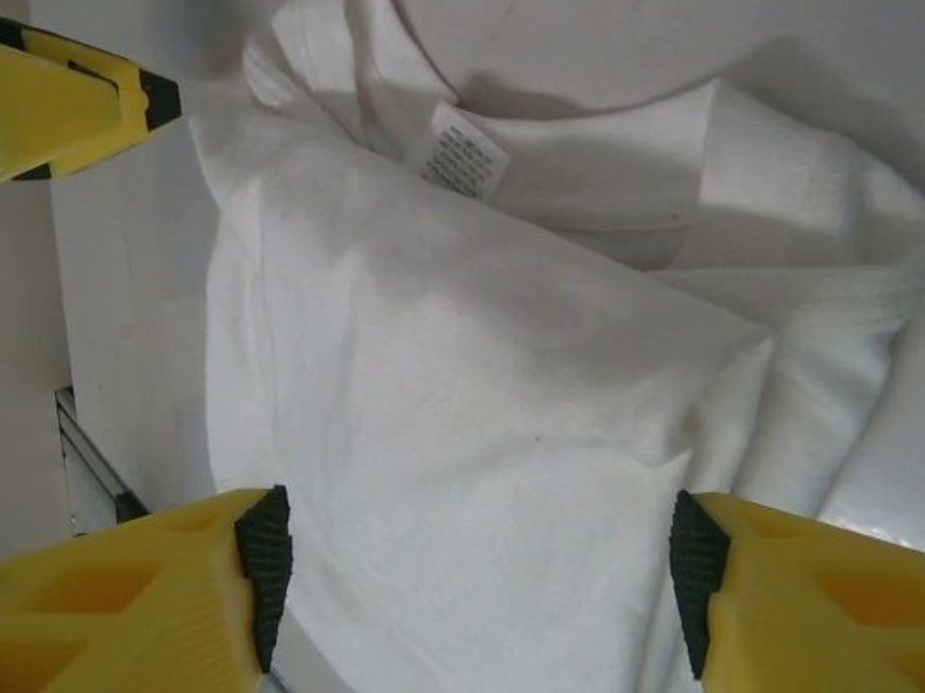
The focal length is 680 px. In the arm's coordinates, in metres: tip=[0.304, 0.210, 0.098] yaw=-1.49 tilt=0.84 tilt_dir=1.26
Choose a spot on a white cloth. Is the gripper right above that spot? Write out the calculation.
White cloth: pixel (721, 282)
Going straight down, the gripper lands at: (664, 428)
Error right in the picture ≈ -0.003 m
Error up in the picture ≈ 0.025 m
Picture right, in the arm's axes = (cos(yaw), sin(yaw)) = (cos(-1.49), sin(-1.49)) = (0.081, -0.997)
Picture up, in the arm's axes = (-sin(yaw), cos(yaw)) = (0.997, 0.081)
Move = error right × picture right + error up × picture up = -0.003 × (0.081, -0.997) + 0.025 × (0.997, 0.081) = (0.025, 0.005) m
Target = tip + move = (0.304, 0.210) + (0.025, 0.005) = (0.329, 0.215) m
Length of the move = √(0.025² + 0.005²) = 0.025 m
Lined up (within 0.02 m)? 0.025 ≥ 0.02, so no
